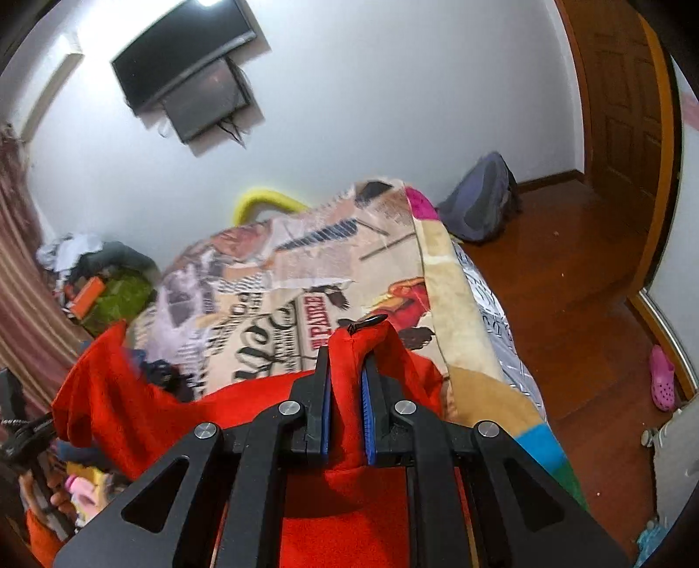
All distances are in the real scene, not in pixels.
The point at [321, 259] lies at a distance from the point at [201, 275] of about 32.6 centimetres.
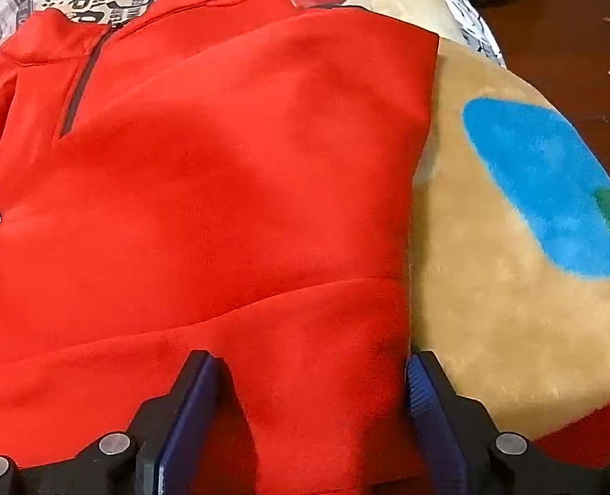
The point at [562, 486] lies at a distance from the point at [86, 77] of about 31.0 centimetres.
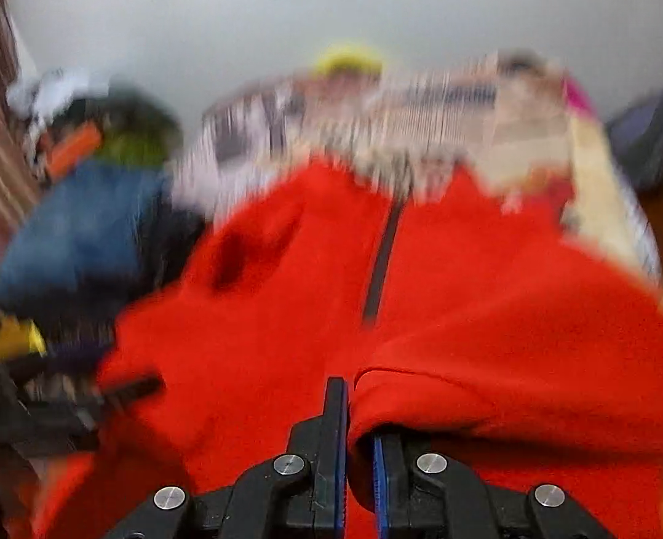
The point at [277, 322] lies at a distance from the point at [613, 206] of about 46.3 centimetres.
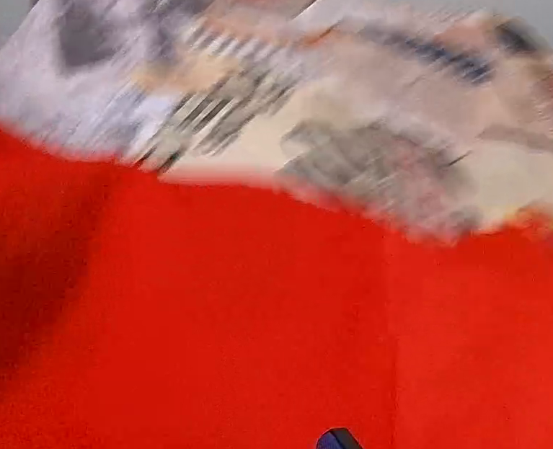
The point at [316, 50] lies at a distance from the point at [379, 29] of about 8.9 centimetres.
